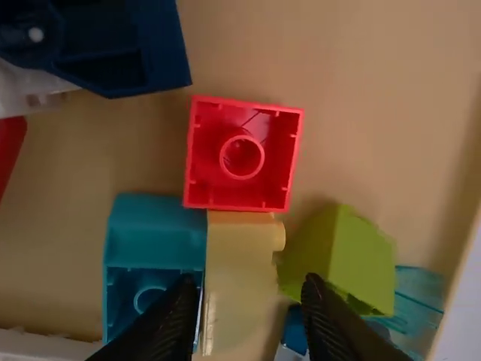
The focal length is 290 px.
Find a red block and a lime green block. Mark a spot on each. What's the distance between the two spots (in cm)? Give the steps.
Red block: pixel (243, 143), depth ≈ 9.3 cm
Lime green block: pixel (336, 244), depth ≈ 10.0 cm
Offset across the image ≈ 4.6 cm
Depth offset = 10.0 - 9.3 = 0.7 cm
Distance = sqrt(offset across the image^2 + depth offset^2) = sqrt(4.6^2 + 0.7^2) = 4.7 cm
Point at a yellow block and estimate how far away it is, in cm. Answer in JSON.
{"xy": [243, 238], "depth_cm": 8.8}
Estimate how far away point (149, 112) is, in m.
0.10
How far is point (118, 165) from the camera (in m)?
0.10
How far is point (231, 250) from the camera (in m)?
0.09
